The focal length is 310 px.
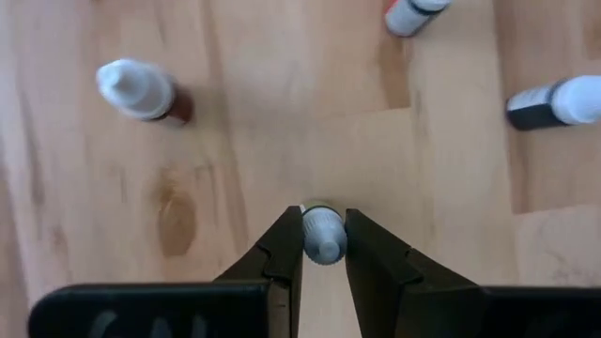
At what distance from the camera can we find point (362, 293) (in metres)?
0.081

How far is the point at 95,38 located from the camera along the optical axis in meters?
0.130

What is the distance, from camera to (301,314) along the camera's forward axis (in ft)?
0.464

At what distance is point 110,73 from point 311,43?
8.2 centimetres

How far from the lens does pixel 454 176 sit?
145 mm

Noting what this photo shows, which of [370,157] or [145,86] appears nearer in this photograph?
[145,86]

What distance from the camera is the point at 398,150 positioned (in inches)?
5.63

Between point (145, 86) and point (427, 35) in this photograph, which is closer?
point (145, 86)

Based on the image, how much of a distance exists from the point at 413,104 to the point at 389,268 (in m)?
0.097

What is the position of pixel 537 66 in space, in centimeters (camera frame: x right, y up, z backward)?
(11.1, 5.0, -14.2)

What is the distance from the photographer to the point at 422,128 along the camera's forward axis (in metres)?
0.143

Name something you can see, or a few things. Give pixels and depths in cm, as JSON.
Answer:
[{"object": "tiny white-capped food coloring bottle", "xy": [323, 234], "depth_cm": 9.5}]

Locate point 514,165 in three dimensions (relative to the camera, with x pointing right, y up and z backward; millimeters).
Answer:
(101, 3, -145)

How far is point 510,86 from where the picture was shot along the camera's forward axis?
0.142 metres

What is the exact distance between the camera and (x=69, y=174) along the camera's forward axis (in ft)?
0.430

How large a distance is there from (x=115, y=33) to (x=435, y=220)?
0.168 meters

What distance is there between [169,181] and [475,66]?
15.0 cm
